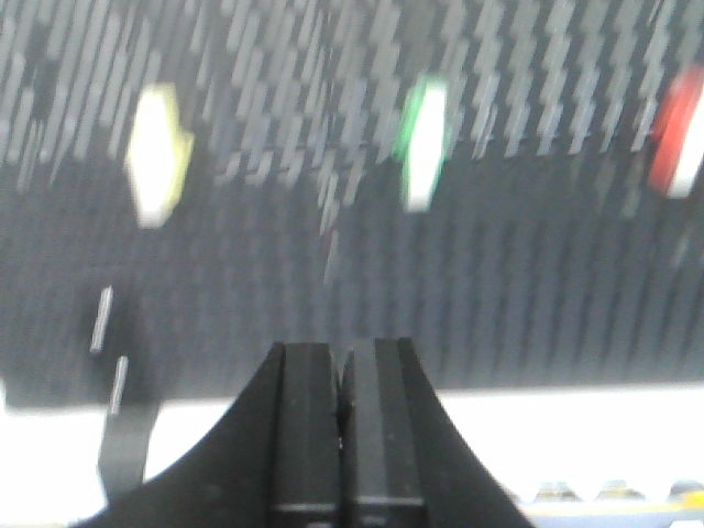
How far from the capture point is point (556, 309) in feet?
1.010

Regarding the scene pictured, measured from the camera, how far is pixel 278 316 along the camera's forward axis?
309 mm

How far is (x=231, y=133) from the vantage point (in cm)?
26.9

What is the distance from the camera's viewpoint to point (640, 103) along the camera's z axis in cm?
26.6

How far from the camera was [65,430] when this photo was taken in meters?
0.326

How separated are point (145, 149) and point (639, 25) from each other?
0.239 meters

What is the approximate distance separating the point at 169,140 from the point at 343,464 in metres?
0.213

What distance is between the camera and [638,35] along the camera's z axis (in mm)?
254

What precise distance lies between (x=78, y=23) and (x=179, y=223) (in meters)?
0.103

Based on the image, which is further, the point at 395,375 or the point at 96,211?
the point at 96,211

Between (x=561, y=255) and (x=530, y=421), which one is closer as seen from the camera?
(x=561, y=255)

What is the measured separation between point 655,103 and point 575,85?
0.135 ft

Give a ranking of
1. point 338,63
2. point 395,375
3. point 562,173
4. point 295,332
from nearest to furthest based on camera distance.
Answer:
point 395,375, point 338,63, point 562,173, point 295,332

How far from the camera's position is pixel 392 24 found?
0.250 metres

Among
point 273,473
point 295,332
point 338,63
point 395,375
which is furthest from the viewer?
point 295,332

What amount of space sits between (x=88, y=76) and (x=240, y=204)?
0.301ft

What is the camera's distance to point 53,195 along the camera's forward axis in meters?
0.280

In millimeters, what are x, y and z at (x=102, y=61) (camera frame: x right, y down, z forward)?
(-110, -84, 255)

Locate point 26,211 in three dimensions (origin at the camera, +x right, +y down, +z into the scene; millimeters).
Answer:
(-161, -15, 283)

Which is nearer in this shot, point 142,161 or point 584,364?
point 142,161

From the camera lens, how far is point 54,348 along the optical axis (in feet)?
1.033

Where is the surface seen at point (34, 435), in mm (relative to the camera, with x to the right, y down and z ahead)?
(-181, 116, 326)
